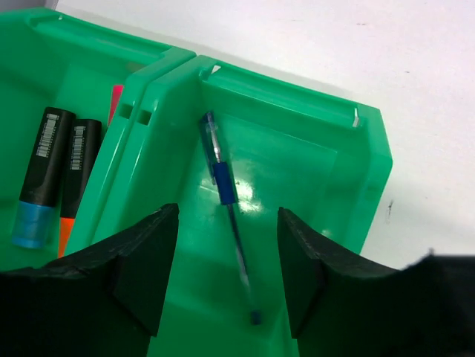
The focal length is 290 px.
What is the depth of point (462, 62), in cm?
20.0
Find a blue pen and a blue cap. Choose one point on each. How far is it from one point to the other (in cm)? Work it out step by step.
Blue pen: at (218, 167), depth ≈ 20.5 cm
Blue cap: at (33, 221), depth ≈ 20.9 cm
Offset across the image ≈ 14.0 cm
Depth offset = 20.9 − 20.5 = 0.4 cm
Distance = √(offset across the image² + depth offset²) = √(14.0² + 0.4²) = 14.0 cm
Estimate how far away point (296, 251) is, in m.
0.100
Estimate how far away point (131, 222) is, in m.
0.153
